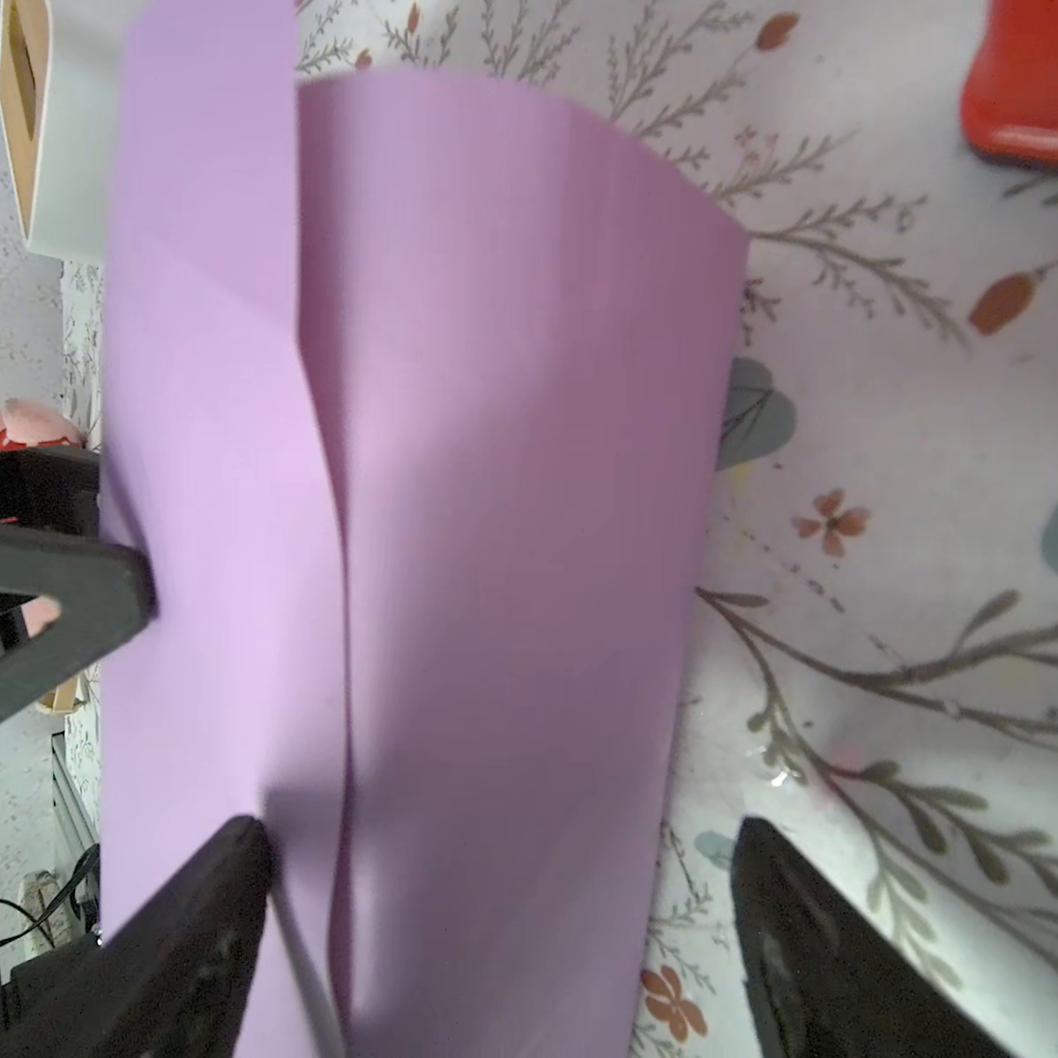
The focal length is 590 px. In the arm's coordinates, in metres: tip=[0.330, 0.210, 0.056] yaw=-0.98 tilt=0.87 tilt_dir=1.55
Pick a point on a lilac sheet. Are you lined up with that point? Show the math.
Lilac sheet: at (487, 420)
Spot straight below the gripper: (504, 856)
Offset right in the image ≈ 0.015 m (measured in the arm's xy plane; from this camera angle, the point appears left of the landing spot)
Offset up in the image ≈ 0.062 m
Image right, in the arm's axes = (cos(yaw), sin(yaw)) = (cos(-0.98), sin(-0.98)) = (0.557, -0.830)
Image up, in the arm's axes = (-sin(yaw), cos(yaw)) = (0.830, 0.557)
Move = offset right * image right + offset up * image up = 0.015 * (0.557, -0.830) + 0.062 * (0.830, 0.557) = (0.060, 0.022) m
New position = tip + move = (0.330, 0.210) + (0.060, 0.022) = (0.390, 0.232) m
Length of the move = sqrt(0.060^2 + 0.022^2) = 0.064 m
Lined up (within 0.02 m)? 0.064 >= 0.02, so no
